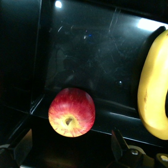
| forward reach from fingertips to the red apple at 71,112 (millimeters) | 26 |
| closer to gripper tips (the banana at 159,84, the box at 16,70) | box |
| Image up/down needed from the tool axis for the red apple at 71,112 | up |
